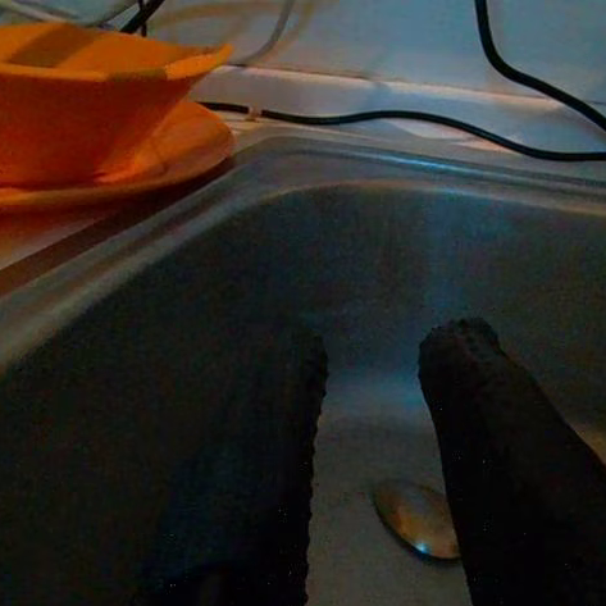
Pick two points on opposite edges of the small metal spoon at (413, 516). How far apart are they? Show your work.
True span: about 4.5 cm
Endpoints: (404, 480), (423, 555)
Span in the image = sqrt((423 - 404)^2 + (555 - 480)^2) = 77 px
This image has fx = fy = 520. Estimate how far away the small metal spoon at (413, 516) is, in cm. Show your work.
Depth = focal length * true span / span in the image = 520 * 4.5 / 77 = 30.4 cm
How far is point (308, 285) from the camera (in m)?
0.319
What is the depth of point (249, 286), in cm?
28.3
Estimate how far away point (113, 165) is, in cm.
26.3
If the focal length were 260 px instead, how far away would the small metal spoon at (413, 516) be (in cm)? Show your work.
Depth = focal length * true span / span in the image = 260 * 4.5 / 77 = 15.2 cm
